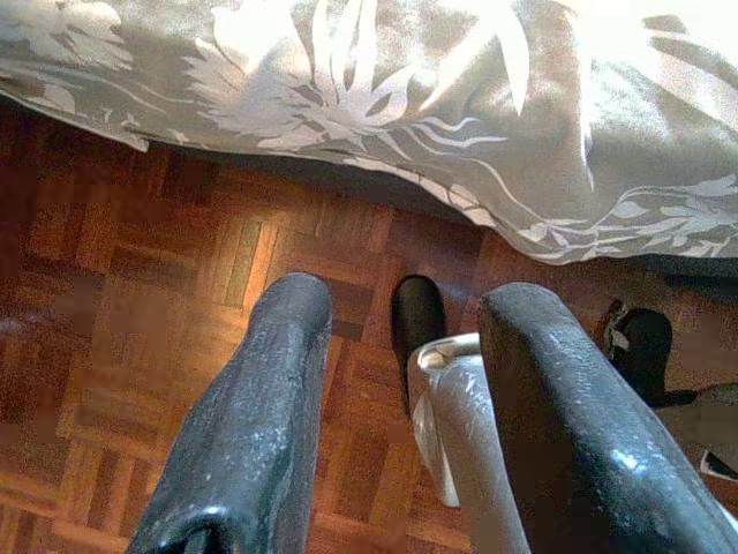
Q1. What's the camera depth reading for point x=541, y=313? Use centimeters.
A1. 8.1 centimetres, roughly.

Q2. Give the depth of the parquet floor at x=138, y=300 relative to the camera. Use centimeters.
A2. About 70.6 centimetres.

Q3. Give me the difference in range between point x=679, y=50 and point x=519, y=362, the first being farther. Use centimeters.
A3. Roughly 12.0 centimetres farther from the camera.

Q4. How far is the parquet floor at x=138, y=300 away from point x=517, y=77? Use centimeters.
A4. Best guess: 66.2 centimetres.

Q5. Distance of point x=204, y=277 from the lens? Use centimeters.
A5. Approximately 69.7 centimetres.

